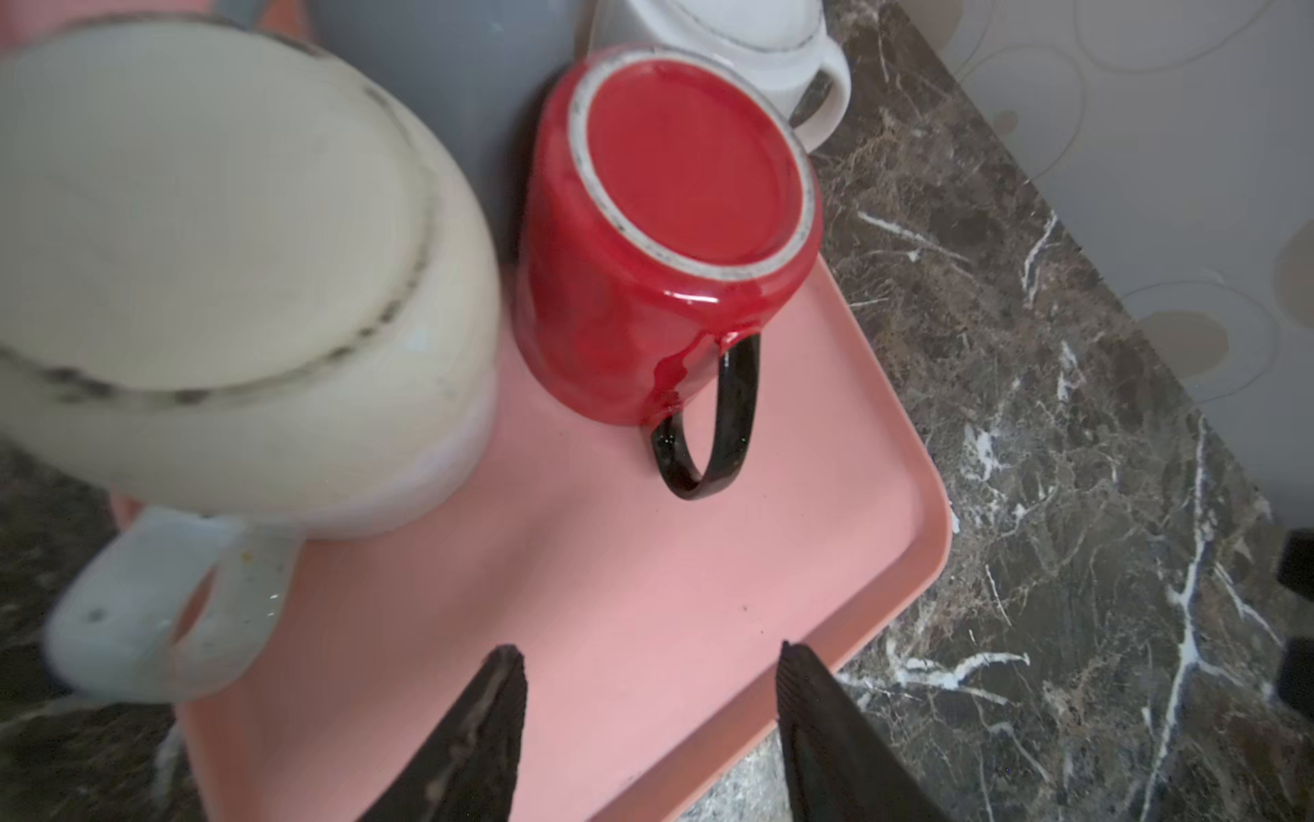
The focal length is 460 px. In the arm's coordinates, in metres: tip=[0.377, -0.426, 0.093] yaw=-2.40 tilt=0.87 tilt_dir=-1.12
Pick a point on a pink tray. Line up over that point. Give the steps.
Pink tray: at (640, 605)
Going straight down, the gripper lands at: (580, 645)
Gap right in the image ~ 0.022 m
Gap up in the image ~ 0.012 m
Image right, in the arm's axes = (cos(yaw), sin(yaw)) = (cos(-2.40), sin(-2.40)) = (-0.737, -0.675)
Image up, in the arm's axes = (-sin(yaw), cos(yaw)) = (0.675, -0.737)
Move = gap right * image right + gap up * image up = 0.022 * (-0.737, -0.675) + 0.012 * (0.675, -0.737) = (-0.008, -0.024) m
New position = tip + move = (0.377, -0.426) + (-0.008, -0.024) = (0.369, -0.450) m
Distance to move = sqrt((-0.008)**2 + (-0.024)**2) = 0.025 m
Lined up before moving (within 0.02 m)? 0.025 >= 0.02, so no
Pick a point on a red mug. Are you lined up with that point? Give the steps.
Red mug: at (668, 235)
Going straight down, the gripper lands at: (580, 645)
Gap right in the image ~ 0.000 m
Gap up in the image ~ 0.091 m
Image right, in the arm's axes = (cos(yaw), sin(yaw)) = (cos(-2.40), sin(-2.40)) = (-0.737, -0.675)
Image up, in the arm's axes = (-sin(yaw), cos(yaw)) = (0.675, -0.737)
Move = gap right * image right + gap up * image up = 0.000 * (-0.737, -0.675) + 0.091 * (0.675, -0.737) = (0.061, -0.067) m
New position = tip + move = (0.377, -0.426) + (0.061, -0.067) = (0.438, -0.493) m
Distance to move = sqrt(0.061**2 + (-0.067)**2) = 0.091 m
Lined up (within 0.02 m)? 0.091 >= 0.02, so no
